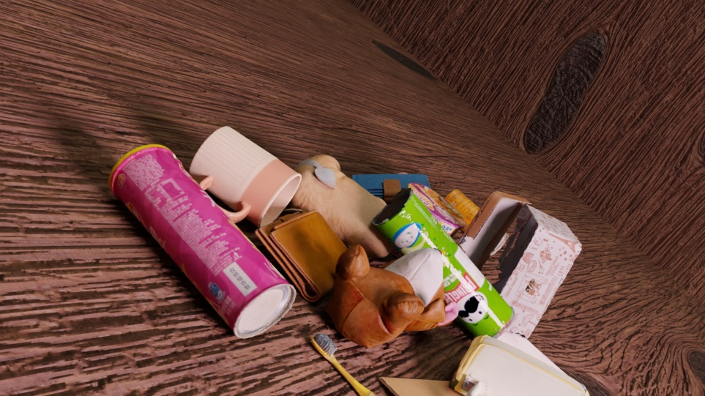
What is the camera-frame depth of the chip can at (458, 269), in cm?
92.1
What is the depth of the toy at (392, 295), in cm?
80.2
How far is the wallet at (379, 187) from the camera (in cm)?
112.6
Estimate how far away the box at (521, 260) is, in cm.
104.2
